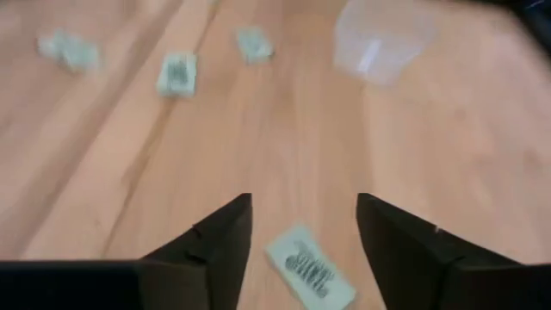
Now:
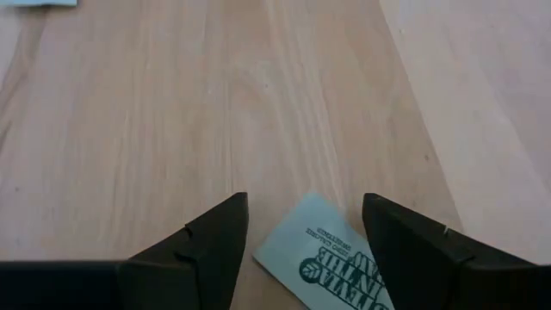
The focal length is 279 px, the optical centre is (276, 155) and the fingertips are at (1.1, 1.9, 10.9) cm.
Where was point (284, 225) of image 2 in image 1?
[281, 237]
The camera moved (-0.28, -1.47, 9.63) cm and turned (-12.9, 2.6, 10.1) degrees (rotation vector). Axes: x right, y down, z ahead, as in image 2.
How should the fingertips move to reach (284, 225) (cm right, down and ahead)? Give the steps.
Same point in image 1: (281, 237)
Lens distortion: small
With the camera's turn undone = (281, 237) rotated by (12.9, -2.6, -10.1) degrees = (277, 171)
Parallax in y = 171 − 225 = -54 px
Pixels from centre = 171 − 155 = 16 px
Depth = (focal length × move down − pixels from centre × move ahead) / parallax = (279 × (-1.47) − 16 × 9.63) / (-54) = (-410.13 − 154.08) / (-54) = -564.21 / (-54) = 10.4 cm
Right of the camera = (x − centre x) × depth / focal length = (284 − 276) × 10.4 / 279 = 0.3 cm
Down from the camera = (y − centre y) × depth / focal length = (225 − 155) × 10.4 / 279 = 2.6 cm
Offset = (right, down, depth) − fingertips = (0.3, 2.6, 10.4) − (1.1, 1.9, 10.9) = (-0.8, 0.7, -0.5) cm
Between the fingers? yes
